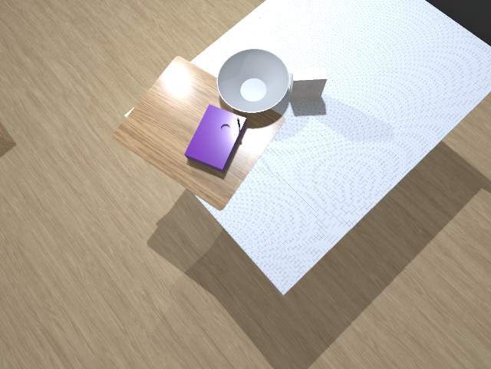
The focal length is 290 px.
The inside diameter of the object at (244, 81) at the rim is 0.244 meters.
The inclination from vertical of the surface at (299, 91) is 0°.
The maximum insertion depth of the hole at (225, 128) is 0.008 meters.
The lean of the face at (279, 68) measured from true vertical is 45°.
